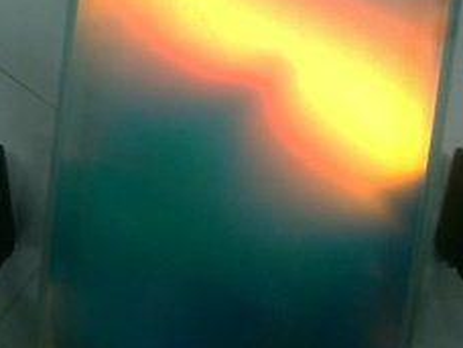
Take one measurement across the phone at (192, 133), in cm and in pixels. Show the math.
True size ≈ 7.8 cm
Opposite edges: (58, 121), (428, 156)
Size in pixels = sqrt((428 - 58)^2 + (156 - 121)^2) = 372 px
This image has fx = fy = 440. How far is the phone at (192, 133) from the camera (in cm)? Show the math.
Depth = focal length * true size / size in pixels = 440 * 7.8 / 372 = 9.2 cm
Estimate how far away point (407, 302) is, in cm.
9.2
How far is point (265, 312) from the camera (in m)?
0.09
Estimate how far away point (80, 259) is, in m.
0.09
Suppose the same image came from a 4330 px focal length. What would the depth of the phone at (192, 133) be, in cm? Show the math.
Depth = focal length * true size / size in pixels = 4330 * 7.8 / 372 = 90.8 cm
